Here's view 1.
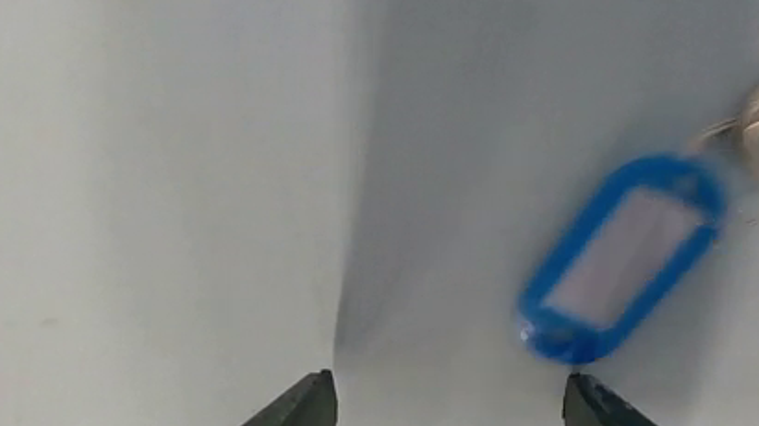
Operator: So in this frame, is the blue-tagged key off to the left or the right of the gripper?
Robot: right
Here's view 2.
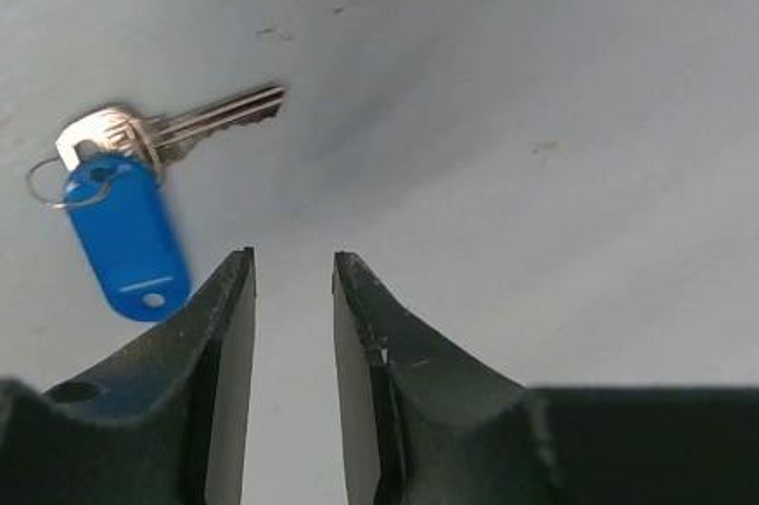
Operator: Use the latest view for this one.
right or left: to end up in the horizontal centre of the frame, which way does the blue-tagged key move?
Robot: right
